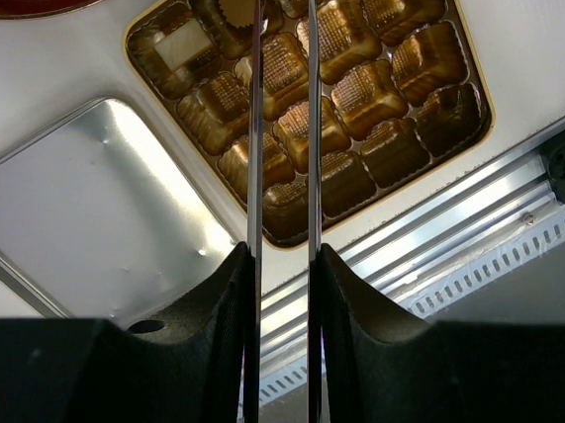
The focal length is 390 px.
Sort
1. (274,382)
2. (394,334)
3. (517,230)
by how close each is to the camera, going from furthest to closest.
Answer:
1. (274,382)
2. (517,230)
3. (394,334)

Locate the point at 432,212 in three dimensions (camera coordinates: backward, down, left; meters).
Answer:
(-0.352, 0.001, -0.138)

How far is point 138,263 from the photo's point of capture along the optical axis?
346 millimetres

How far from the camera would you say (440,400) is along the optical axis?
0.037 meters

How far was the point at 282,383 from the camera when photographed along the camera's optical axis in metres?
0.435

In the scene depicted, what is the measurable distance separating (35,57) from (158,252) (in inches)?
6.75

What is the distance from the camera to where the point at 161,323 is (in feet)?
0.251

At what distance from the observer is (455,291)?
1.301ft

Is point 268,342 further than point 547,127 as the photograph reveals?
Yes

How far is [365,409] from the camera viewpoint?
63 millimetres

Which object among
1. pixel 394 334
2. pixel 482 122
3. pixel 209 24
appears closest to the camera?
pixel 394 334

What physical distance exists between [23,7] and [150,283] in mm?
228

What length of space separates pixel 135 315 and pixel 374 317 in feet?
1.119

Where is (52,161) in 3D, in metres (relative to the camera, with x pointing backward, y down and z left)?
(-0.296, -0.038, 0.174)

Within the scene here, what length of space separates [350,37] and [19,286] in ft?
1.118

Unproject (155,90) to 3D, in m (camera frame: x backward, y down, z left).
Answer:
(-0.231, -0.072, 0.075)

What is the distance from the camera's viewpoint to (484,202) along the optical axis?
0.351m

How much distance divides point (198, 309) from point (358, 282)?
0.143ft

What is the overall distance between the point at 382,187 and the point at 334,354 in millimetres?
205

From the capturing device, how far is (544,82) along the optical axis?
30.5cm

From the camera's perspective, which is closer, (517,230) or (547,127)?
(547,127)

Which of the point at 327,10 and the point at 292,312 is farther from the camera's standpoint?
the point at 292,312

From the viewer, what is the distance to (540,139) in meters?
0.328
